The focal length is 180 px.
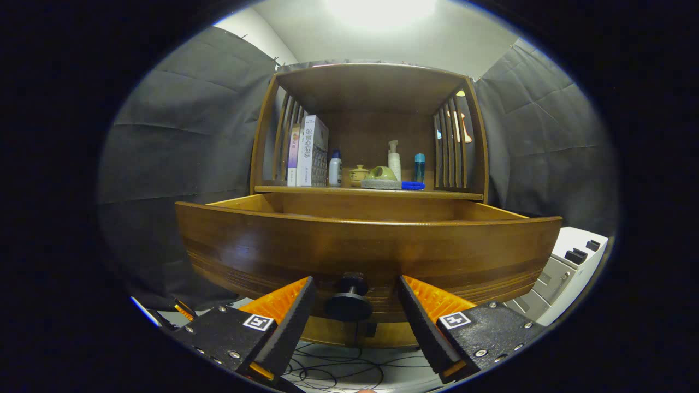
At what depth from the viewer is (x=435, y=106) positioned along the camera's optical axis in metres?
0.531

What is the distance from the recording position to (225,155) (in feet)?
2.505

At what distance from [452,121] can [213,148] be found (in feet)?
3.556

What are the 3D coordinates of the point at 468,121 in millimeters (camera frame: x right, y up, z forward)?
(842, 692, 976)

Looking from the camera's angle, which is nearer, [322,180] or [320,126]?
[320,126]

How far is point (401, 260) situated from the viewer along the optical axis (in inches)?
5.54

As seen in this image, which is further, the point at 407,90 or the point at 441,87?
the point at 407,90

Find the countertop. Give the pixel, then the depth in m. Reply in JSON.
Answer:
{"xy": [306, 189], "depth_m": 0.364}

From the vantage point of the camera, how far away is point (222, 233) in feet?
0.511

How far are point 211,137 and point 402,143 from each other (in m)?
0.966

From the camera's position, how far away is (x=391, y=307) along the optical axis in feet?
0.492

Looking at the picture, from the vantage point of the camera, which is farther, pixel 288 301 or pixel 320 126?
pixel 320 126

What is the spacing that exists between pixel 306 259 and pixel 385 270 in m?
0.071

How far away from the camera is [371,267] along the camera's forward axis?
0.144 meters

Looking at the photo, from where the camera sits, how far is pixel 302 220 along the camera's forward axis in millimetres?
141

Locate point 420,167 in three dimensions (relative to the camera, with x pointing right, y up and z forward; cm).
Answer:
(22.9, 14.1, 57.4)

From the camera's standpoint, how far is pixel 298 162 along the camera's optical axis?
0.508m

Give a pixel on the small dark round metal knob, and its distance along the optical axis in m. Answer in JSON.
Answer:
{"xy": [349, 303], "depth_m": 0.113}

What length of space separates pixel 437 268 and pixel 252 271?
18.8cm

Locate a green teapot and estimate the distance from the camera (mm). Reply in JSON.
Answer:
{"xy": [381, 173], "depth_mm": 406}
